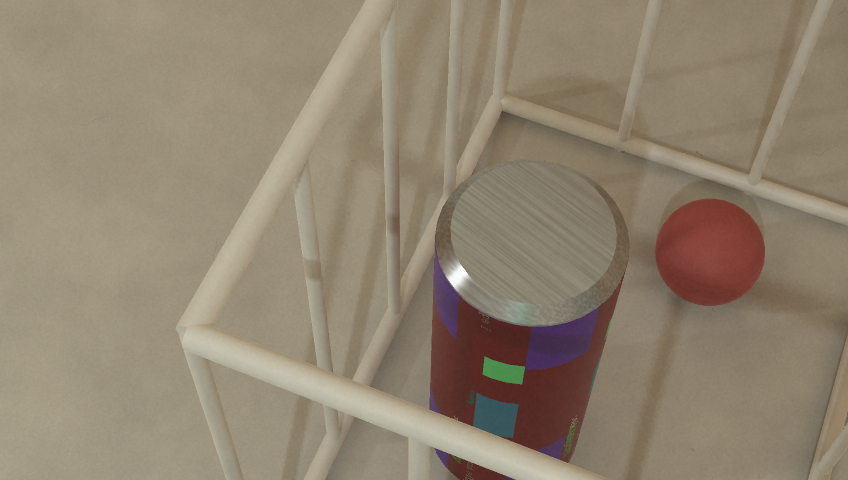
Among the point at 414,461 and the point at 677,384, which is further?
the point at 677,384

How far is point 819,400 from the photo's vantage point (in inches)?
18.58

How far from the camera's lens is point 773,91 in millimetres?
546

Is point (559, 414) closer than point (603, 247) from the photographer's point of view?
No

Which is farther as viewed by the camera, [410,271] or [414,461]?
[410,271]

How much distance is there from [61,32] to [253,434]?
20.9 cm

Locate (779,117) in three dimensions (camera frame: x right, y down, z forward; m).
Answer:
(0.130, -0.045, 0.474)

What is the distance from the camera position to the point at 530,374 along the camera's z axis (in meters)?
0.366

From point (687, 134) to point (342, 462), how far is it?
7.82 inches

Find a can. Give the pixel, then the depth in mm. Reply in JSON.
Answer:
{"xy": [523, 304], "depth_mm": 339}

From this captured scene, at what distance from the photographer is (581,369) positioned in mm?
376

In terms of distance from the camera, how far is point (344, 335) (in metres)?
0.484

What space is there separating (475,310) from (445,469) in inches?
5.05

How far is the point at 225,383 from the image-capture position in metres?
0.473

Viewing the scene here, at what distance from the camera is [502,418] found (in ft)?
1.289

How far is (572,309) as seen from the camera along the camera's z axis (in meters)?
0.341

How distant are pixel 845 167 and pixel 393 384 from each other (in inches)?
8.13

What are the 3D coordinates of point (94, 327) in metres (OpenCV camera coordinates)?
(-0.123, 0.033, 0.485)
